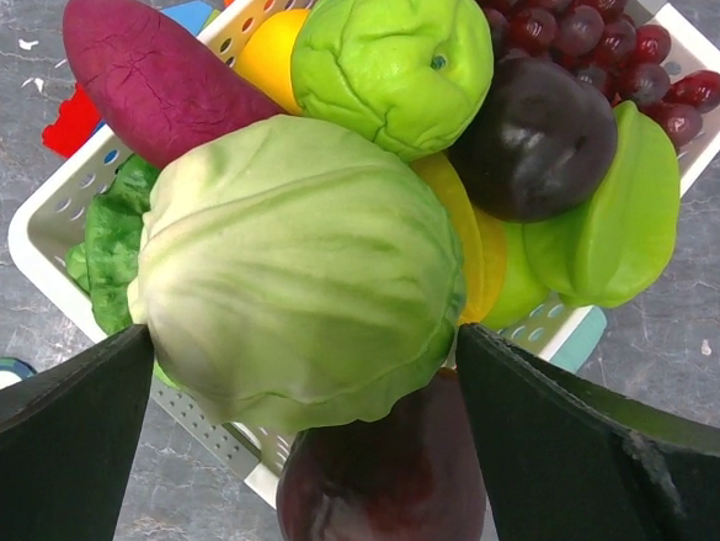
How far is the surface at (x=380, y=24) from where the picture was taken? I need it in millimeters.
Its depth is about 162 mm.
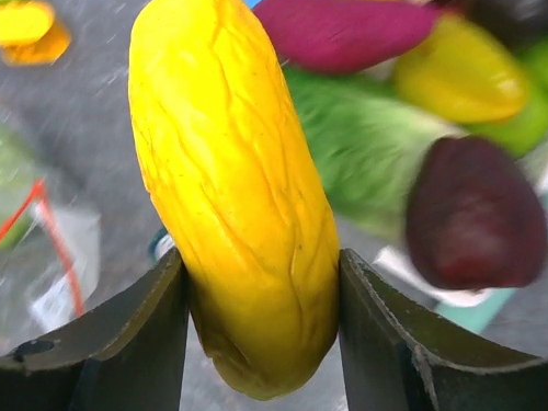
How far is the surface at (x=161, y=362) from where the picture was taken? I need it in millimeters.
Its depth is about 98 mm.
